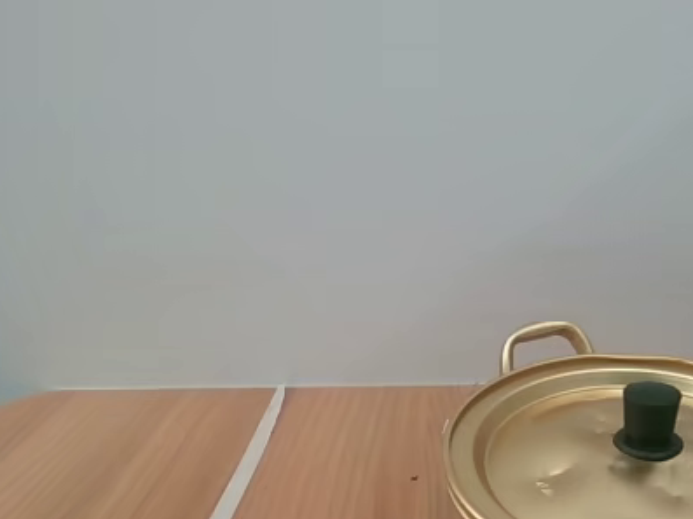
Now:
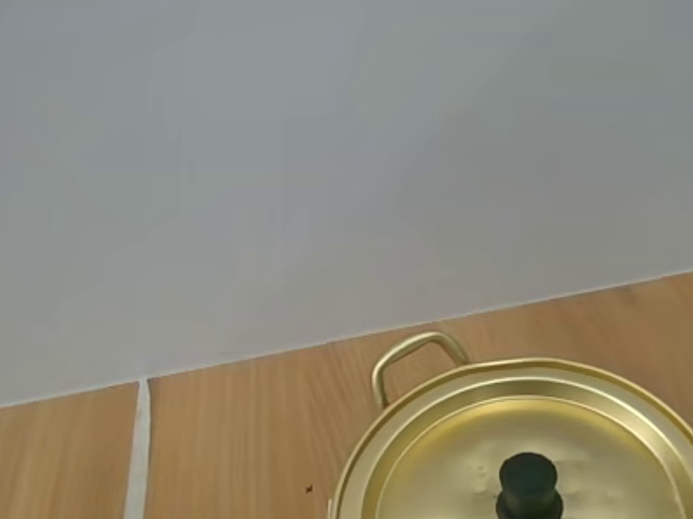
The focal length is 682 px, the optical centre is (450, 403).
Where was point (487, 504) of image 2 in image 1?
[604, 439]
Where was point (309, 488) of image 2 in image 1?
[415, 477]
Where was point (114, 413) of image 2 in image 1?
[248, 406]
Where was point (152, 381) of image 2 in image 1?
[289, 389]
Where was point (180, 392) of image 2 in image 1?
[311, 399]
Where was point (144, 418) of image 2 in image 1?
[273, 411]
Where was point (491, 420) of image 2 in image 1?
[613, 395]
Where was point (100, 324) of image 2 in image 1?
[263, 321]
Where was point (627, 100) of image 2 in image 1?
out of view
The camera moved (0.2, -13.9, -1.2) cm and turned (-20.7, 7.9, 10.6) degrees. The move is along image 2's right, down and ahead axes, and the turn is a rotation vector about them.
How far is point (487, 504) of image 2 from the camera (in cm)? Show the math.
Same point in image 1: (604, 439)
Lens distortion: small
Corrected for the turn = (604, 439) rotated by (20.7, -7.9, -10.6) degrees = (493, 167)
Shift in y = 167 − 504 = -337 px
Pixels from centre = 167 − 403 = -236 px
Depth = (focal length × move down − pixels from centre × move ahead) ÷ shift = (682 × (-13.9) − (-236) × (-1.2)) ÷ (-337) = (-9479.8 − 283.2) ÷ (-337) = -9763 ÷ (-337) = 29.0 cm
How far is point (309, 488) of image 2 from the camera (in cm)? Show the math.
Same point in image 1: (415, 477)
Lens distortion: small
Corrected for the turn = (415, 477) rotated by (20.7, -7.9, -10.6) degrees = (308, 241)
Shift in y = 241 − 488 = -247 px
Pixels from centre = 241 − 403 = -162 px
Depth = (focal length × move down − pixels from centre × move ahead) ÷ shift = (682 × (-13.9) − (-162) × (-1.2)) ÷ (-247) = (-9479.8 − 194.4) ÷ (-247) = -9674.2 ÷ (-247) = 39.2 cm
